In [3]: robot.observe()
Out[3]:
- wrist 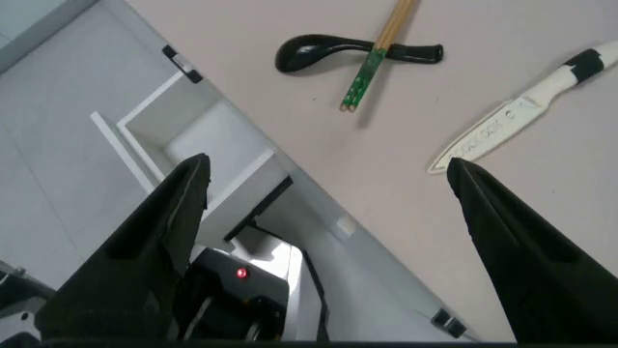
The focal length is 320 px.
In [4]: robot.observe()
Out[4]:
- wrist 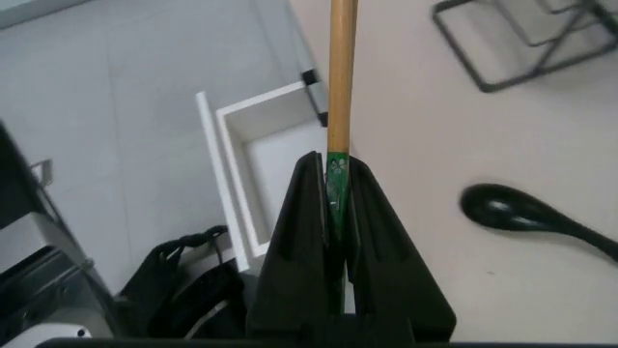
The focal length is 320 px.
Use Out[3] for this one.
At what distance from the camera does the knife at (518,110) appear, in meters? 0.279 m.
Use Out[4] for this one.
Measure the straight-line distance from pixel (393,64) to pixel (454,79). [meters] 0.065 m.
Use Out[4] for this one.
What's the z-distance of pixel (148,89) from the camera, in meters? 1.314 m.
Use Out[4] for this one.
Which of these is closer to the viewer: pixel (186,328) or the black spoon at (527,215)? The black spoon at (527,215).
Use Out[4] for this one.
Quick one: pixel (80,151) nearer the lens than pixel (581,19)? No.
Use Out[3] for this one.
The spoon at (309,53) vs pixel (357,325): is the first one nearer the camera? Yes.
